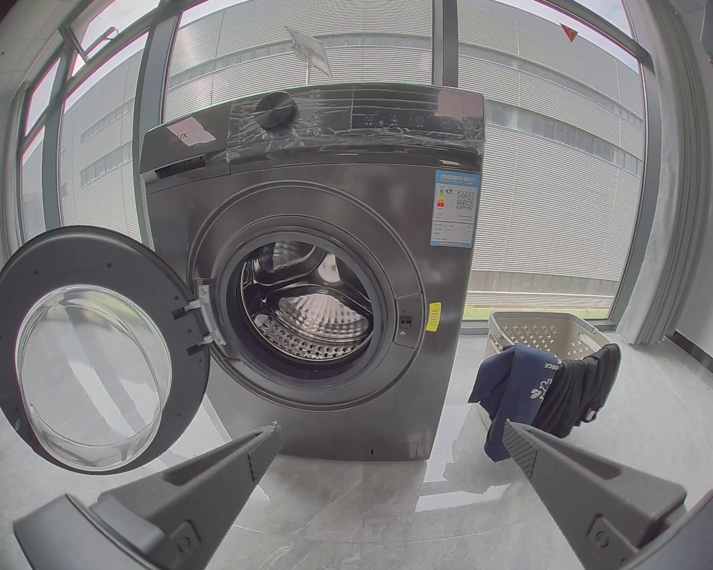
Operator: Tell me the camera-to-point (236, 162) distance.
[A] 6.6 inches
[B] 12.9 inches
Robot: [B] 12.9 inches
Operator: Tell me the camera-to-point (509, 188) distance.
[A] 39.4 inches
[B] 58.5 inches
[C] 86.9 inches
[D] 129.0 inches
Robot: [A] 39.4 inches
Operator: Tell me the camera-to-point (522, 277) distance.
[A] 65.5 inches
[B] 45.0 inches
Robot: [B] 45.0 inches
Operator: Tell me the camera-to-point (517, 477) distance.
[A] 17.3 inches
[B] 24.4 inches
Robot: [A] 17.3 inches
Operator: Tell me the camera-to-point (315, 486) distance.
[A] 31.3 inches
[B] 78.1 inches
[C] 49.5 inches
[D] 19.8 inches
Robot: [D] 19.8 inches
